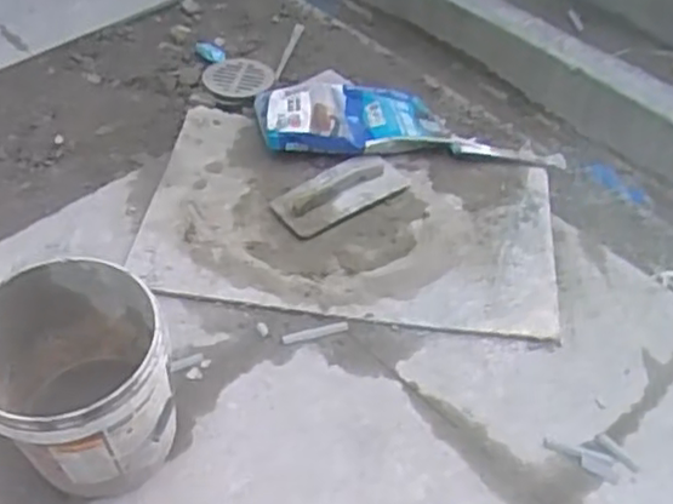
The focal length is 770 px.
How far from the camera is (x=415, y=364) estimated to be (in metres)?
1.464

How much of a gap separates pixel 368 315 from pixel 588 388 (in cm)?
42.6

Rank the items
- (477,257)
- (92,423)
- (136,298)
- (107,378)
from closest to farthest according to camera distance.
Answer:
(92,423) < (136,298) < (107,378) < (477,257)

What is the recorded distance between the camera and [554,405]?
139.8cm

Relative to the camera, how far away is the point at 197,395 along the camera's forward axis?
1.439 meters

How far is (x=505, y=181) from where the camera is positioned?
1.675 metres

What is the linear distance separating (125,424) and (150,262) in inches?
19.29

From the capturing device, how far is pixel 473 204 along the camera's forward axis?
166.1 centimetres

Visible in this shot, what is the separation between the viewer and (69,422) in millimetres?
1055

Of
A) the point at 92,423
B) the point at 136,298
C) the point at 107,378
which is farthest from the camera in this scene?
the point at 107,378

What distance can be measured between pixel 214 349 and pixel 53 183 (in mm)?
647

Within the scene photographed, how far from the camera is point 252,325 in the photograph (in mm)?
1507

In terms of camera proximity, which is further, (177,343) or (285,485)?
(177,343)

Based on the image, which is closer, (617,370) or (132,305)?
(132,305)

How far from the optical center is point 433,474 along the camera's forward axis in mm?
1312

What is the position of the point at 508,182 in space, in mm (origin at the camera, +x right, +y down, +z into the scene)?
(372, -151, 1678)

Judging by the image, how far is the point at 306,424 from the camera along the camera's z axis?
4.563 feet

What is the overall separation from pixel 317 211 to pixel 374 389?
0.416 meters

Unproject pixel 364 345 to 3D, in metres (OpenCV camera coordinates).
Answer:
(0.053, 0.180, 1.482)

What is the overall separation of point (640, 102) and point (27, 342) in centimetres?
149.6

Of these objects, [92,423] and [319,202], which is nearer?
[92,423]

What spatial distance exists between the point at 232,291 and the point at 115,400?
50.7 centimetres

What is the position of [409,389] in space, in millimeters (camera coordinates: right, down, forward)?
(133, 253, 1422)
